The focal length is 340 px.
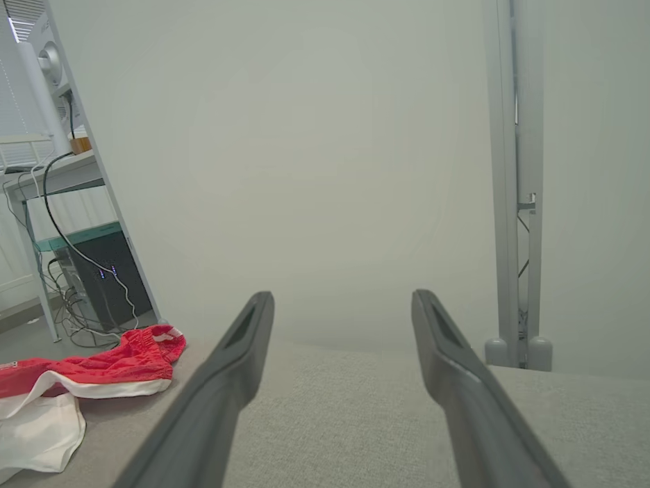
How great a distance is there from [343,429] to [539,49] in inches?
21.47

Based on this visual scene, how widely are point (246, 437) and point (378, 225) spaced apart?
42.6 cm

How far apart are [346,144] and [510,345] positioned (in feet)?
1.53

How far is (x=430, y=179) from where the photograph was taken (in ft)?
1.90

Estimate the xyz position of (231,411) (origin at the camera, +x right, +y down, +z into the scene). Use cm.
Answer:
(-2.1, 3.7, 7.7)

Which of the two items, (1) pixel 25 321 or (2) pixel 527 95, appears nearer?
(2) pixel 527 95

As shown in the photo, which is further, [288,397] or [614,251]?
[614,251]

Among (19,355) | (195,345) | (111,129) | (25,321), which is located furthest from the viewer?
(25,321)

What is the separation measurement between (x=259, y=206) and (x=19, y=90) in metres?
2.61

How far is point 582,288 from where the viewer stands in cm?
53.0

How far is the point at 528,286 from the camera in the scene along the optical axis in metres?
0.57

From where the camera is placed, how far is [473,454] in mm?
63

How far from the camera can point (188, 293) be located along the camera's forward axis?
0.96m

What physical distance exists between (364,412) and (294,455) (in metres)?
0.08

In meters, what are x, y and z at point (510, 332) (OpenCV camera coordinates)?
(0.330, 0.158, 0.600)

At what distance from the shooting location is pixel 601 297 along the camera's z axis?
521 mm

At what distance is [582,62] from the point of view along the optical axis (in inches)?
17.47

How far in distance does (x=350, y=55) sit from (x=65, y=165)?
997 millimetres

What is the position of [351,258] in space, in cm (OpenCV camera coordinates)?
(5.5, 2.9, 69.4)

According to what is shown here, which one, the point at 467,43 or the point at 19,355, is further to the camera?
the point at 19,355

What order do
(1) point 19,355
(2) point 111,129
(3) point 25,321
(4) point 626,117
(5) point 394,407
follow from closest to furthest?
(5) point 394,407, (4) point 626,117, (2) point 111,129, (1) point 19,355, (3) point 25,321

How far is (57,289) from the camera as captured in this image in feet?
5.95

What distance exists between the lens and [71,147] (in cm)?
117.8
